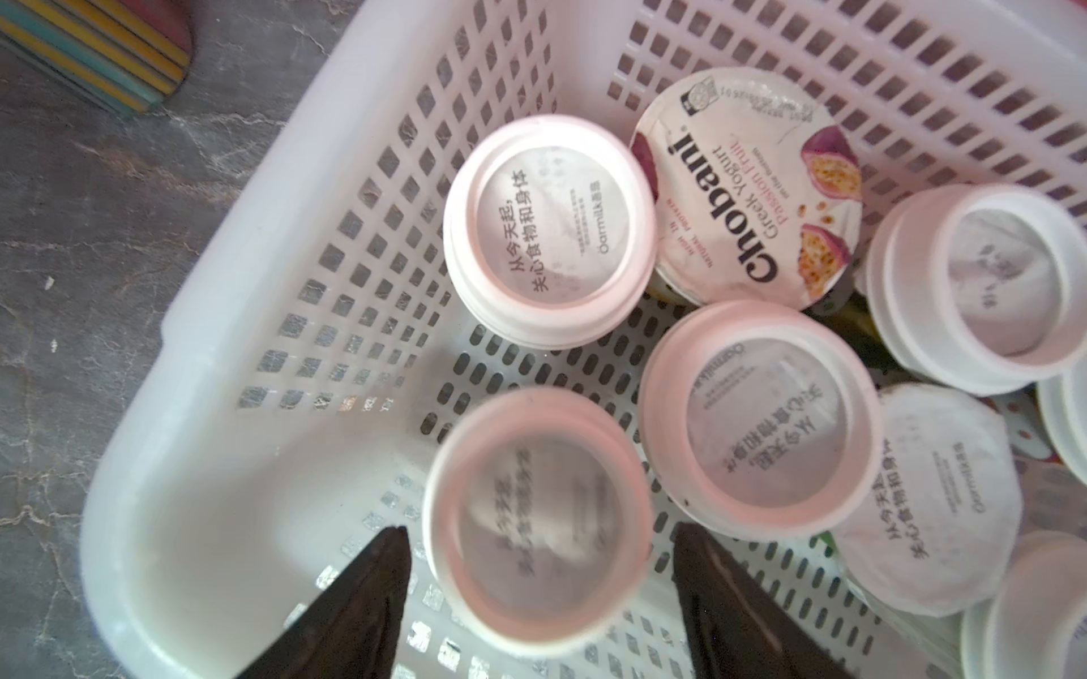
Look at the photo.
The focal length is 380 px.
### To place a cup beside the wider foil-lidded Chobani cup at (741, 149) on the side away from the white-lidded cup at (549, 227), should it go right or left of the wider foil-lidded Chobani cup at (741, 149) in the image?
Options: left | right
right

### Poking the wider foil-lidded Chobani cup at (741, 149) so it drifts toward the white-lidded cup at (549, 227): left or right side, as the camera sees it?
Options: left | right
right

